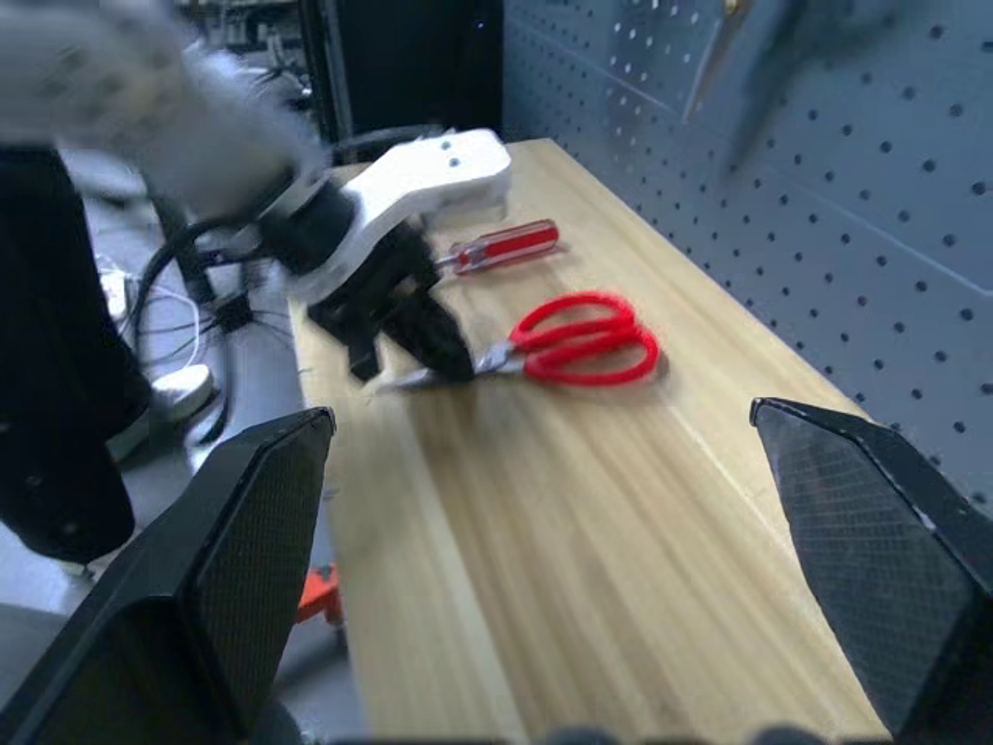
**Question:** Find the depth of the screwdriver at pixel (529,241). I need it in inches. Leave out the unit.
**Answer:** 17.5

**Question:** open gripper how much for the red scissors at pixel (543,356) in inches? Leave out the unit.
**Answer:** 3.6

**Question:** At what distance from the camera does the pegboard at pixel (846,225) appear in inches? Leave out the unit.
**Answer:** 12.7

